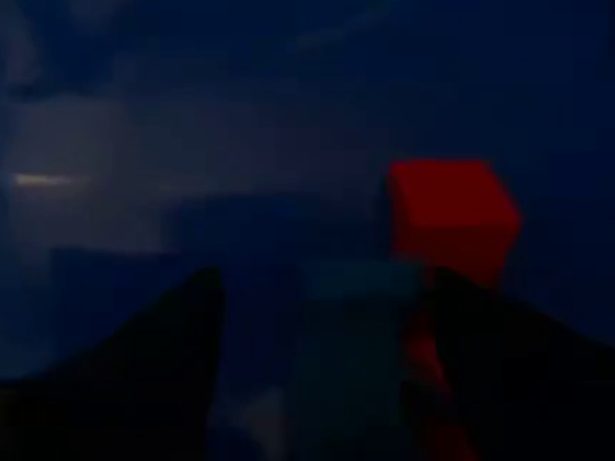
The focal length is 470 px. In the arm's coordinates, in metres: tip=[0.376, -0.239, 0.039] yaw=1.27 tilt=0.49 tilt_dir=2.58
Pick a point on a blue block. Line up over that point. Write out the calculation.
Blue block: pixel (354, 320)
Spot straight below the gripper: (323, 284)
Gap right in the image: about 0.007 m
Gap up in the image: about -0.008 m
Image right, in the arm's axes = (cos(yaw), sin(yaw)) = (cos(1.27), sin(1.27)) = (0.296, 0.955)
Image up, in the arm's axes = (-sin(yaw), cos(yaw)) = (-0.955, 0.296)
Move = gap right * image right + gap up * image up = 0.007 * (0.296, 0.955) + (-0.008) * (-0.955, 0.296) = (0.010, 0.004) m
Goal = tip + move = (0.376, -0.239) + (0.010, 0.004) = (0.386, -0.235) m
Distance to move = sqrt(0.010^2 + 0.004^2) = 0.011 m
Lined up already (within 0.02 m)? 0.011 < 0.02, so yes
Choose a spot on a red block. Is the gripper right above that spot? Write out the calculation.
Red block: pixel (453, 217)
Spot straight below the gripper: (323, 284)
Gap right in the image: about 0.033 m
Gap up in the image: about 0.016 m
Image right, in the arm's axes = (cos(yaw), sin(yaw)) = (cos(1.27), sin(1.27)) = (0.296, 0.955)
Image up, in the arm's axes = (-sin(yaw), cos(yaw)) = (-0.955, 0.296)
Move = gap right * image right + gap up * image up = 0.033 * (0.296, 0.955) + 0.016 * (-0.955, 0.296) = (-0.006, 0.036) m
Goal = tip + move = (0.376, -0.239) + (-0.006, 0.036) = (0.370, -0.203) m
Distance to move = sqrt((-0.006)^2 + 0.036^2) = 0.036 m
Lined up (within 0.02 m)? 0.036 >= 0.02, so no
